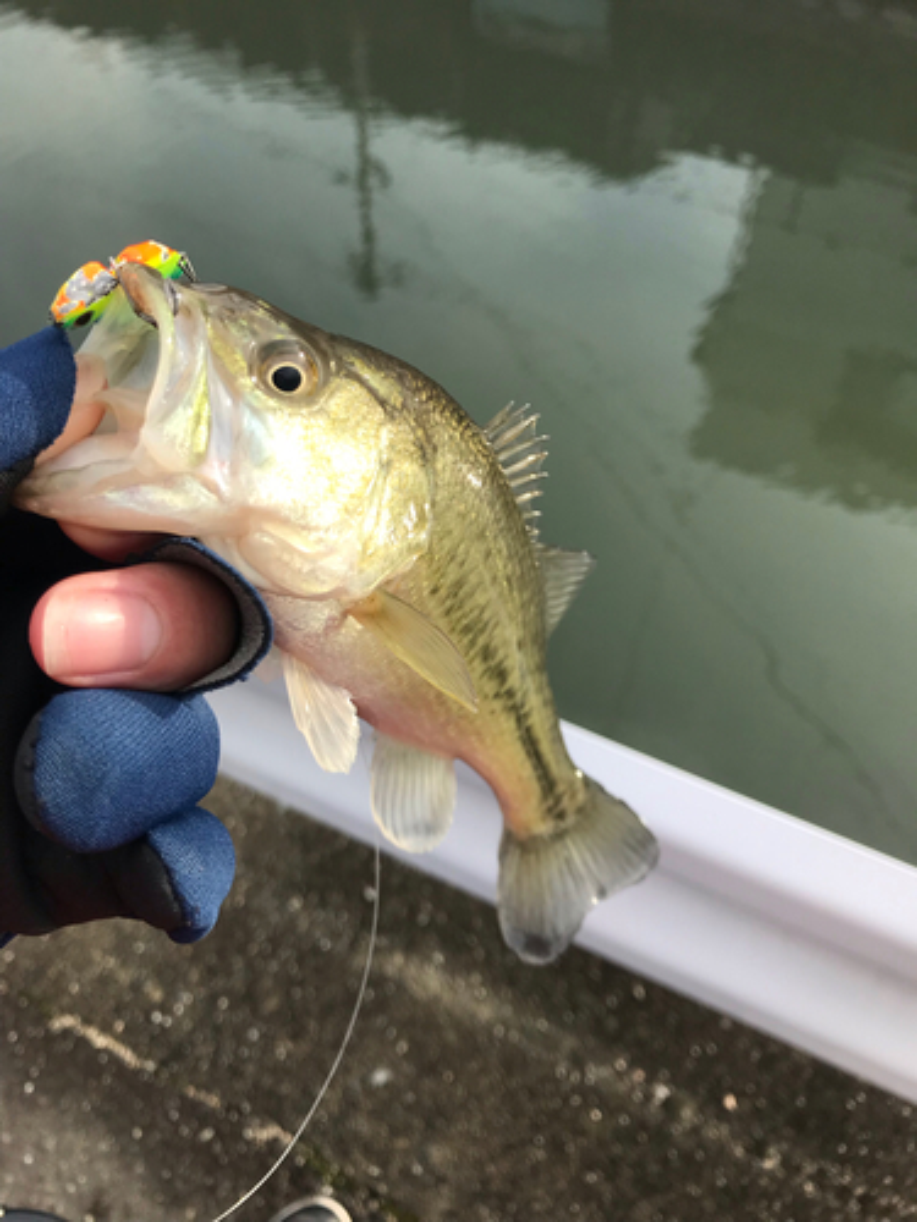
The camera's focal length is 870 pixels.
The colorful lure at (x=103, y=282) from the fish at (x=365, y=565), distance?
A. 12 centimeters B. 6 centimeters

B. 6 centimeters

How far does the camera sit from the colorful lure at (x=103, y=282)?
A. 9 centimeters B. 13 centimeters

B. 13 centimeters

